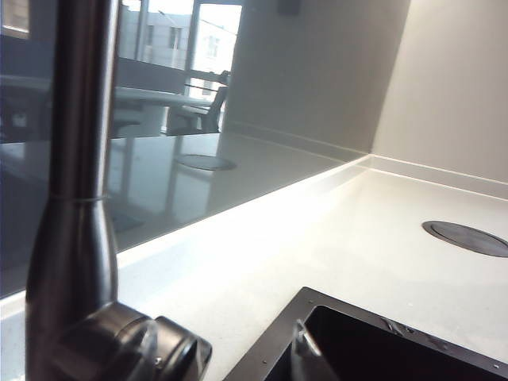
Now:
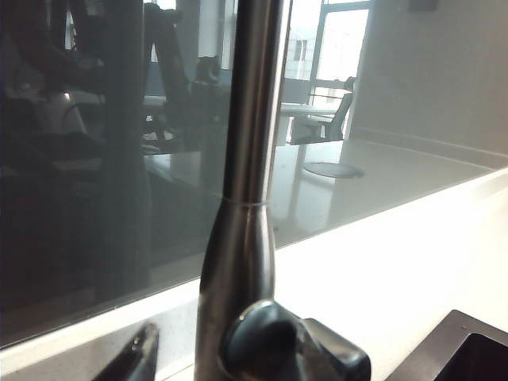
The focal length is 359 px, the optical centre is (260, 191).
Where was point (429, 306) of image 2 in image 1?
[286, 286]
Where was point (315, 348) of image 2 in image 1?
on the gripper
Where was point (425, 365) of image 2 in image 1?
[276, 340]
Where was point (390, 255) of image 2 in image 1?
[257, 240]
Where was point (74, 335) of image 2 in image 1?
out of view
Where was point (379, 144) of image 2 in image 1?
[252, 137]
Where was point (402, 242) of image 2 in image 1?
[269, 228]
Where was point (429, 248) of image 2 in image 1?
[292, 234]
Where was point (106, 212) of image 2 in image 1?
out of view
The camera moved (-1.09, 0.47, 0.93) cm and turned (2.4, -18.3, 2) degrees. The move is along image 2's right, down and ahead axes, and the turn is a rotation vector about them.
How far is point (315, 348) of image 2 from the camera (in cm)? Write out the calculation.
Same point in image 1: it moves with the camera, so can't triangulate
Depth by eye ≈ 8.5 cm
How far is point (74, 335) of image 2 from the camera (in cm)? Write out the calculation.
Same point in image 1: out of view, so can't triangulate
Depth by eye ≈ 20.3 cm
